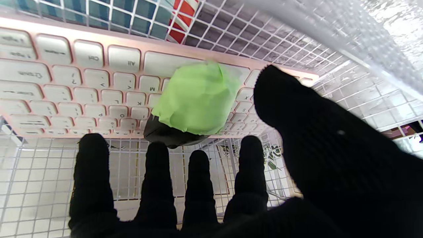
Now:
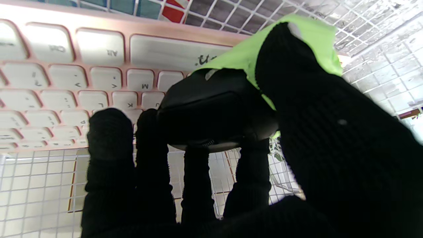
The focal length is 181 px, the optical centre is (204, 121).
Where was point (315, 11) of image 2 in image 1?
[287, 37]
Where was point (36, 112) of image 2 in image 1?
[66, 104]
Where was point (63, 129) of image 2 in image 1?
[84, 120]
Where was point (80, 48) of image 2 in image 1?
[109, 58]
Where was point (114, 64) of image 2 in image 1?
[131, 71]
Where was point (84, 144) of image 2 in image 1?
hidden
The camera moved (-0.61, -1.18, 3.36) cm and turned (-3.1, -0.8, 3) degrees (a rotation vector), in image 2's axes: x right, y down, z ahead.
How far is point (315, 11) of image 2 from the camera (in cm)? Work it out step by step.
Match in image 1: (287, 37)
Lens distortion: small
With the camera's turn undone = (287, 37) rotated by (3.1, 0.8, -3) degrees = (288, 20)
Shift in x = 288 − 315 = -27 px
Pixels from centre = 288 − 204 = 84 px
Depth = (focal length × move right − pixels from centre × move ahead) / shift = (181 × (-0.61) − 84 × 3.36) / (-27) = (-110.41 − 282.24) / (-27) = -392.65 / (-27) = 14.5 cm
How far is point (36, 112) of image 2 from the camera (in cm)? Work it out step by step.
Match in image 1: (66, 104)
Lens distortion: small
With the camera's turn undone = (66, 104) rotated by (3.1, 0.8, -3) degrees = (68, 101)
Shift in x = 68 − 36 = 32 px
Pixels from centre = 68 − 204 = -136 px
Depth = (focal length × move right − pixels from centre × move ahead) / shift = (181 × (-0.61) − (-136) × 3.36) / 32 = (-110.41 − (-456.96)) / 32 = 346.55 / 32 = 10.8 cm
